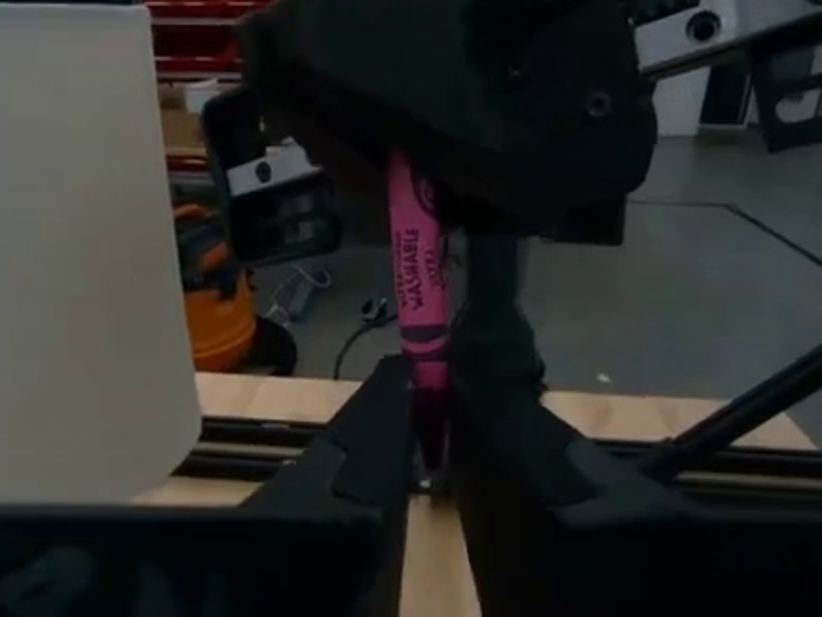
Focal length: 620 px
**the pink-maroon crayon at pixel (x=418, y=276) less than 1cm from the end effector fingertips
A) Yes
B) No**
B

